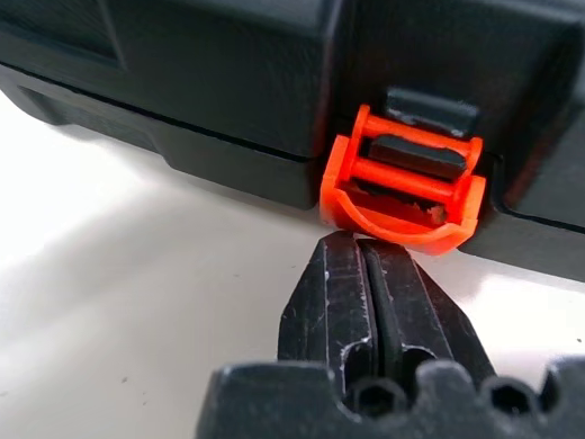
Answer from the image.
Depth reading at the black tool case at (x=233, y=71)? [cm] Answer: 7.1 cm.
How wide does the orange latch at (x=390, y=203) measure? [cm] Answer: 2.8 cm.
